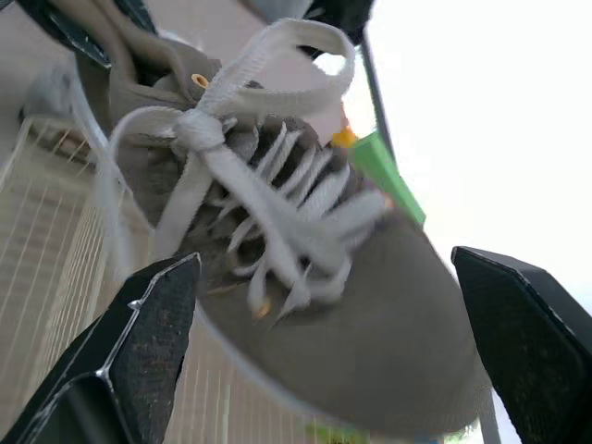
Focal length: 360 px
Query: Determine the additional camera distance of point 31,104 over point 137,351.
Result: 29.9 cm
Query: From this vantage point, how far off is point 183,282?
Result: 9.1 cm
Query: what is the distance from camera to point 32,111 minus the distance to point 493,366
Result: 28.0 cm
Query: Please verify whether the lens is less than 9 cm from point 117,401.
Result: Yes
Query: In this picture, how far from the camera is point 550,327?
Result: 6.3 cm
Query: Measure how far point 117,401 and point 31,104 are from each other.
Result: 41.3 cm
Query: Measure the straight-line distance from point 550,327 to point 493,366.
Result: 2.5 cm
